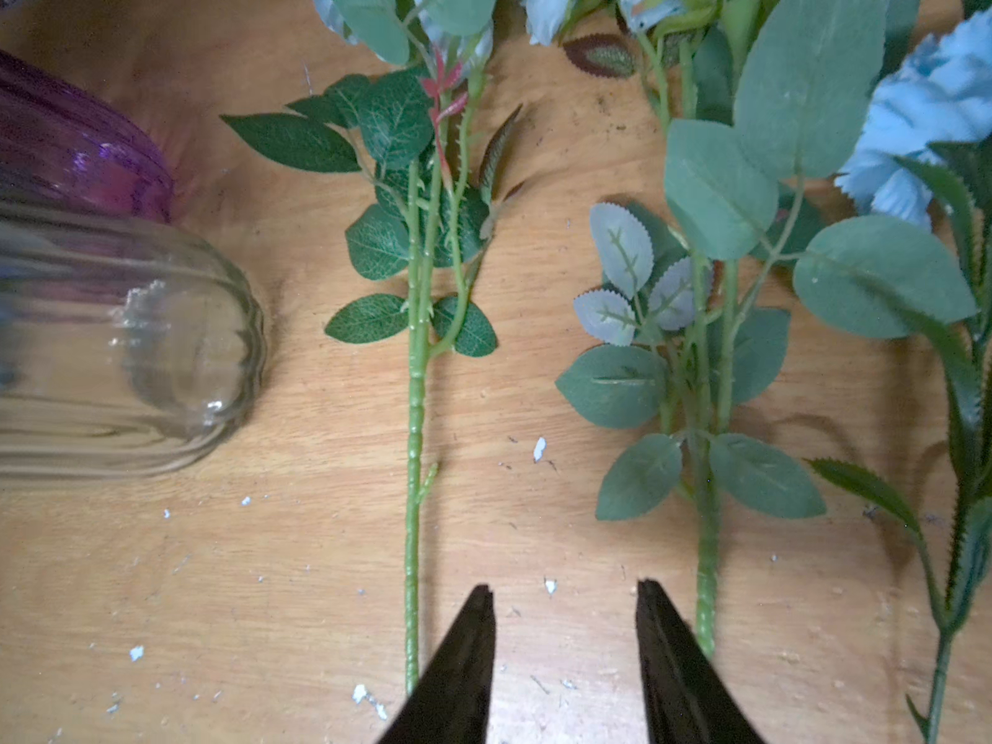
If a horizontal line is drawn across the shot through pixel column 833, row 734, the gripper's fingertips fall above it.
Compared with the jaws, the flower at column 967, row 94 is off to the right.
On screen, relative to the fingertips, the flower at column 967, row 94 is higher.
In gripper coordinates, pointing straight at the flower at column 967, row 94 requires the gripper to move up.
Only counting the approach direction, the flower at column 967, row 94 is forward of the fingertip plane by 0.058 m.
